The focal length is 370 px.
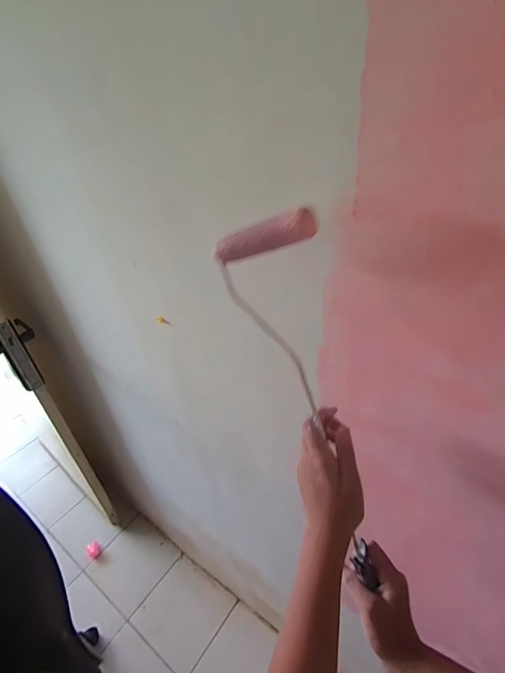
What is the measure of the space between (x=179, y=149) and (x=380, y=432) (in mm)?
526

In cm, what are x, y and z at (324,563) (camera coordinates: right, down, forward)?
(7.7, 24.1, 39.0)

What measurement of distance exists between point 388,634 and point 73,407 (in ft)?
4.193

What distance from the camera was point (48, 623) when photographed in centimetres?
84.5

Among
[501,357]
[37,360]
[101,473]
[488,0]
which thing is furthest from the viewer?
[101,473]

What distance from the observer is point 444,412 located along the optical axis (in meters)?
0.410

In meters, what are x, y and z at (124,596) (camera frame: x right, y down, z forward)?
(-0.529, 1.074, 1.514)

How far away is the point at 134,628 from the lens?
1426 mm

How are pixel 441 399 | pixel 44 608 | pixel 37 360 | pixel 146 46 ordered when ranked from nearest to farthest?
pixel 441 399 → pixel 146 46 → pixel 44 608 → pixel 37 360

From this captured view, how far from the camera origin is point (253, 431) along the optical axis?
72.1 cm

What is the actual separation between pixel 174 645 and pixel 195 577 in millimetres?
230

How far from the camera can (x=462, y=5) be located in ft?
0.767

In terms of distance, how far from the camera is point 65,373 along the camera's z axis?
4.411ft

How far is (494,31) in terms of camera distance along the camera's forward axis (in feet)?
0.758

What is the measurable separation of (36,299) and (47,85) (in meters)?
0.861

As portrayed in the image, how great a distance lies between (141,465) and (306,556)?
1093mm

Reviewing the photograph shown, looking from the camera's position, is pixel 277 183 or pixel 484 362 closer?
pixel 484 362

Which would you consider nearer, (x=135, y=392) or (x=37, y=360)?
(x=135, y=392)

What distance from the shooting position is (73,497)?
6.905ft

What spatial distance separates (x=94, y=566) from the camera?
5.281 feet

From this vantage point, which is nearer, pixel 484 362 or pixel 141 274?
pixel 484 362

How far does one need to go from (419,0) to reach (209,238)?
430 mm

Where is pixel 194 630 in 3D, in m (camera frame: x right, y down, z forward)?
(-0.223, 1.127, 1.404)
